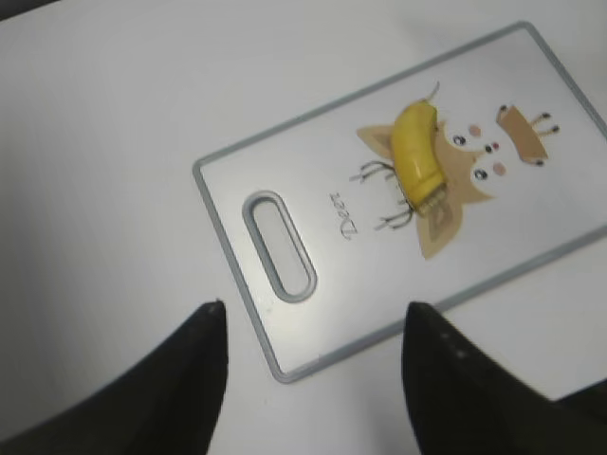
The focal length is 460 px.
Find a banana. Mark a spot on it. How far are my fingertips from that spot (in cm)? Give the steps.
Where the fingertips would meet: at (314, 339), depth ~ 12.0 cm
Banana: at (420, 175), depth ~ 39.3 cm
Ahead = object depth - fingertip depth = 39.3 - 12.0 = 27.3 cm
Right of the fingertips ~ 9.4 cm
Down from the fingertips ~ -6.5 cm
Straight-line distance = sqrt(ahead**2 + right**2 + down**2) = sqrt(27.3**2 + 9.4**2 + (-6.5)**2) = 29.6 cm
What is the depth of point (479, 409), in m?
0.073
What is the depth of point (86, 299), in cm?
41.5
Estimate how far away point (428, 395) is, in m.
0.098
